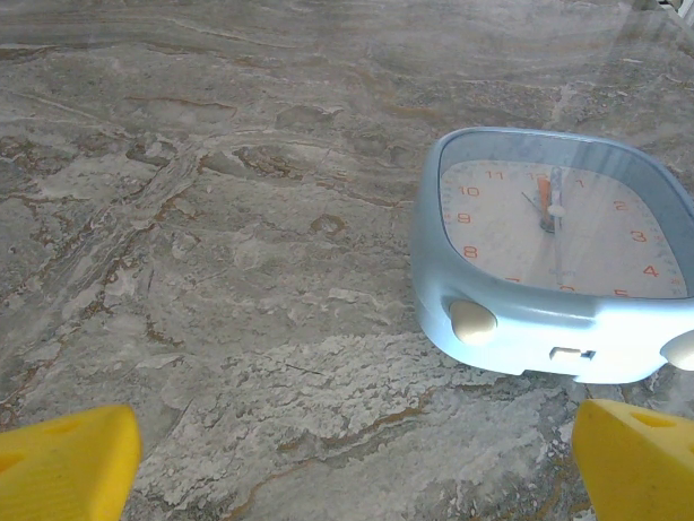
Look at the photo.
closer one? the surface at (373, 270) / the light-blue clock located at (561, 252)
light-blue clock located at (561, 252)
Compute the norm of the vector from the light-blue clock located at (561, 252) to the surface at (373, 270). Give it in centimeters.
7.2
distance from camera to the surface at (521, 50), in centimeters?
27.9
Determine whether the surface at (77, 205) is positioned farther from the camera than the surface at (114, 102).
No
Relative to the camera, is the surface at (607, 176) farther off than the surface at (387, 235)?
No
